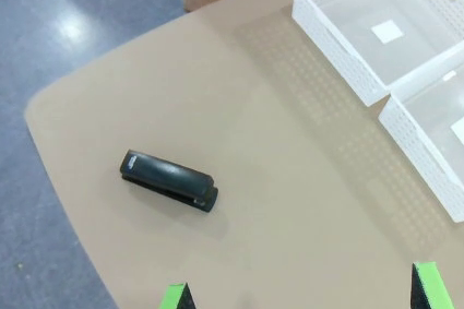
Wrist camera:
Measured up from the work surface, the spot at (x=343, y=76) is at 0 cm.
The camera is 48 cm above the work surface.
